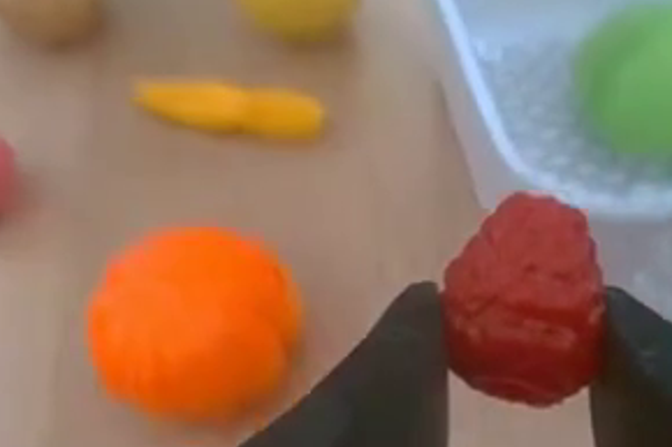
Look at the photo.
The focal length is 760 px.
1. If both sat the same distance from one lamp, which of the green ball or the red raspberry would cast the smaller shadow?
The red raspberry
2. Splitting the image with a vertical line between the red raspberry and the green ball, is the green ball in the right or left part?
Right
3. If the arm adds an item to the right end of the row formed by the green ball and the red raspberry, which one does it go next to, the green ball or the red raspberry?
The green ball
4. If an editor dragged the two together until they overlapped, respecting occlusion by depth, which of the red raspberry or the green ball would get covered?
The green ball
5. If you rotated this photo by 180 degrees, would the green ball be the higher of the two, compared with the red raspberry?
No
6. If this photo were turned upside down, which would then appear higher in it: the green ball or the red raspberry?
The red raspberry
